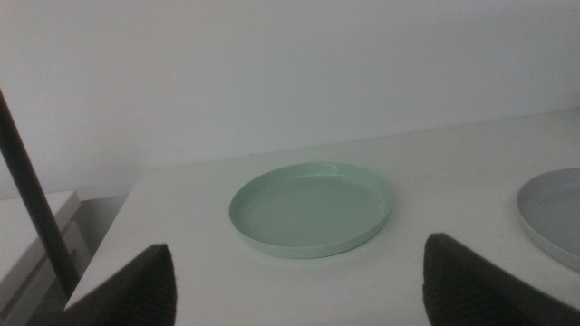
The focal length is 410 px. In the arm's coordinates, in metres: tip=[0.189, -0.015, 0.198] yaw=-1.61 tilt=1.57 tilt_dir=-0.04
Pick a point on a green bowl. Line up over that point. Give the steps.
Green bowl: pixel (313, 209)
Where the gripper would land: below the image
Error right in the image ≈ 0.004 m
Error up in the image ≈ 0.312 m
Image right, in the arm's axes = (cos(yaw), sin(yaw)) = (cos(-1.61), sin(-1.61)) = (-0.039, -0.999)
Image up, in the arm's axes = (-sin(yaw), cos(yaw)) = (0.999, -0.039)
Move = error right × image right + error up × image up = 0.004 × (-0.039, -0.999) + 0.312 × (0.999, -0.039) = (0.312, -0.016) m
Target = tip + move = (0.189, -0.015) + (0.312, -0.016) = (0.501, -0.031) m
Distance to move = √(0.312² + (-0.016)²) = 0.312 m
Lined up to begin with (within 0.02 m)? 0.312 ≥ 0.02, so no
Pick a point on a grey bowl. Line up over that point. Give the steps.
Grey bowl: pixel (552, 213)
Where the gripper would land: below the image
Error right in the image ≈ 0.233 m
Error up in the image ≈ 0.249 m
Image right, in the arm's axes = (cos(yaw), sin(yaw)) = (cos(-1.61), sin(-1.61)) = (-0.039, -0.999)
Image up, in the arm's axes = (-sin(yaw), cos(yaw)) = (0.999, -0.039)
Move = error right × image right + error up × image up = 0.233 × (-0.039, -0.999) + 0.249 × (0.999, -0.039) = (0.240, -0.242) m
Target = tip + move = (0.189, -0.015) + (0.240, -0.242) = (0.429, -0.257) m
Distance to move = √(0.240² + (-0.242)²) = 0.341 m
Lined up to begin with (within 0.02 m)? 0.341 ≥ 0.02, so no
